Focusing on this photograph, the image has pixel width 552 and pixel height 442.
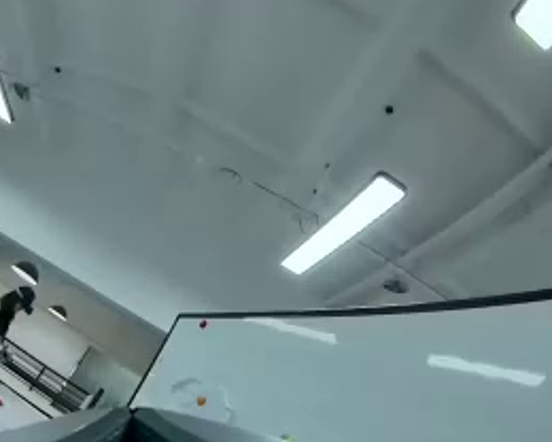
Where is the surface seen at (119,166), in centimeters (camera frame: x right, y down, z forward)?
(-183.9, -70.6, 358.6)

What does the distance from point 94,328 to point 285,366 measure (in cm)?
507.4

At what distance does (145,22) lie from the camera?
233.1 cm

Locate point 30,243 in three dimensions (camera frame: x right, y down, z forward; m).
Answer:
(-2.920, 0.235, 3.109)

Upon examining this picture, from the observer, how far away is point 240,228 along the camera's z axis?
12.694 feet

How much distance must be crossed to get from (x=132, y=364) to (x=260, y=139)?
4212mm

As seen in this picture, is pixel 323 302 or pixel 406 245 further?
pixel 323 302

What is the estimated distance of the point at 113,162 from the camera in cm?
357.2

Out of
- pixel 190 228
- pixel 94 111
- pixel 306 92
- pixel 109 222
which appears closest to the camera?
pixel 306 92

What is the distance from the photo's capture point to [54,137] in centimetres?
341.9

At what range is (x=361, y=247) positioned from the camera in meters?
3.415

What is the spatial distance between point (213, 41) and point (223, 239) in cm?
237.8

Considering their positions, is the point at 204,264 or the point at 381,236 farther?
the point at 204,264

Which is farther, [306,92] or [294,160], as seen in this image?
[294,160]

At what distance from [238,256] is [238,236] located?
0.350m

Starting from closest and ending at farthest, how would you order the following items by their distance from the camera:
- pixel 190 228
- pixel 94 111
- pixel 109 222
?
1. pixel 94 111
2. pixel 109 222
3. pixel 190 228

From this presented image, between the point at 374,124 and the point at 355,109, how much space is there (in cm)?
19.0

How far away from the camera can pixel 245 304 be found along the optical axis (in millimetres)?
4010

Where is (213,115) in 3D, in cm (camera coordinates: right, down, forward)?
(-53.6, -98.9, 296.1)

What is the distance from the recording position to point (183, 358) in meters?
1.044

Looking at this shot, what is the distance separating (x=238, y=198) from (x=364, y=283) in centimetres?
162.1

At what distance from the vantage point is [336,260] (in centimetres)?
368.9

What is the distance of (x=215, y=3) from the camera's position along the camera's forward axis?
217.6 centimetres
